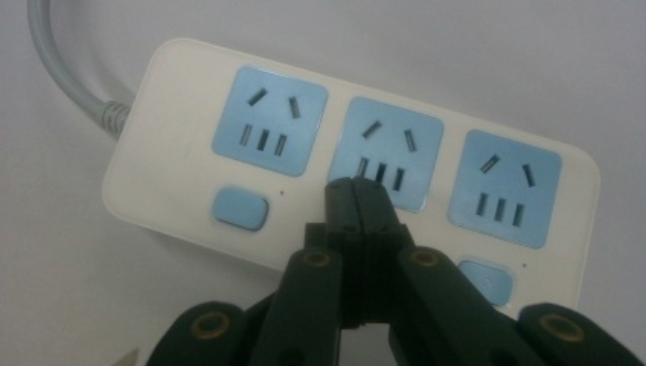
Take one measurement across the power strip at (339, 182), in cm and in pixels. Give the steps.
Actual size ≈ 16.4 cm
Opposite edges: (126, 123), (586, 251)
Size in pixels = √((586 − 126)² + (251 − 123)²) = 477 px
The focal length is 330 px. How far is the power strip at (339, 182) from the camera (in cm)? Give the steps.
Distance = focal length × actual size ÷ size in pixels = 330 × 16.4 ÷ 477 = 11.3 cm
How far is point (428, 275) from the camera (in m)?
0.065
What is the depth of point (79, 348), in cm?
13.5
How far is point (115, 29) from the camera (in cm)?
15.5
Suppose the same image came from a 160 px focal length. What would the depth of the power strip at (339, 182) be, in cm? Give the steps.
Distance = focal length × actual size ÷ size in pixels = 160 × 16.4 ÷ 477 = 5.5 cm
